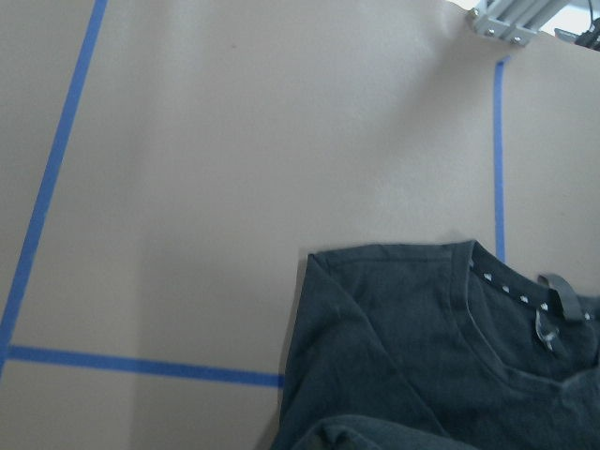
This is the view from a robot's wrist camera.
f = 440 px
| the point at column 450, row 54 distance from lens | 46.0cm |
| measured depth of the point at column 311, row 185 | 38.9cm |
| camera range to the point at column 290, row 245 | 37.1cm |
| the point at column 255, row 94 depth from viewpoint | 39.8cm |
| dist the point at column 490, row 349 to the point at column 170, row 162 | 32.0cm |
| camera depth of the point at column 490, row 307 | 39.7cm |
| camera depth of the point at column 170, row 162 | 36.5cm |
